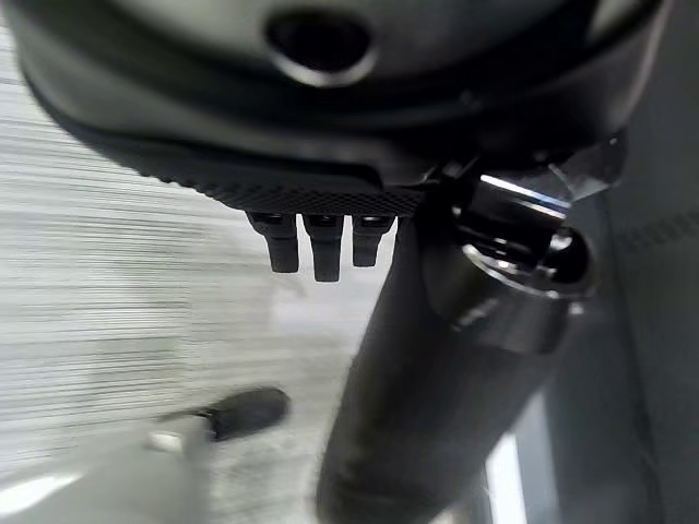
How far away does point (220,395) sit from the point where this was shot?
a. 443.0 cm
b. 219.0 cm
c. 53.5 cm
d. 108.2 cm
c. 53.5 cm
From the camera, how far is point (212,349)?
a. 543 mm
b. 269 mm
a. 543 mm
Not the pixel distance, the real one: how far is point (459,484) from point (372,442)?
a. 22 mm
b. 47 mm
a. 22 mm
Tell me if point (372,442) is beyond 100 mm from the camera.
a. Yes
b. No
b. No
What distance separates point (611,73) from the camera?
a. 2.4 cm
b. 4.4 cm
b. 4.4 cm
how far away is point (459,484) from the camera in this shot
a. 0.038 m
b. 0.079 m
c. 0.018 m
b. 0.079 m
